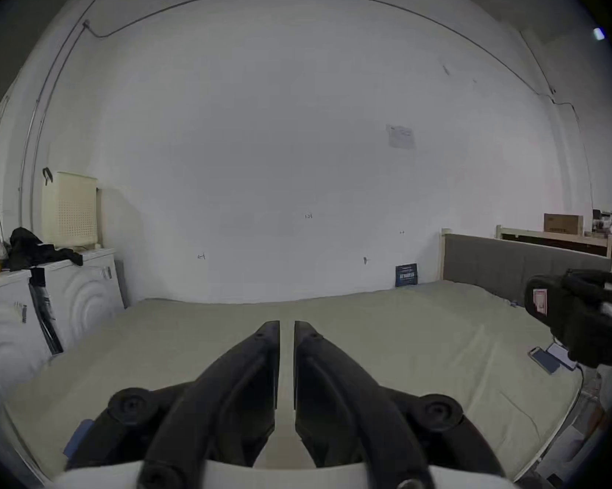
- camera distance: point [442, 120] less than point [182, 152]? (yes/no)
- No.
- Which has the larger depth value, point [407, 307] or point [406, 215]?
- Point [406, 215].
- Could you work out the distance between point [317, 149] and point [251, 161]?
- 15.3 in.
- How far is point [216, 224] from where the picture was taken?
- 43.6 in.
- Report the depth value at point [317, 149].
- 44.6 in.
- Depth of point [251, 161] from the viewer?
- 43.1 in.
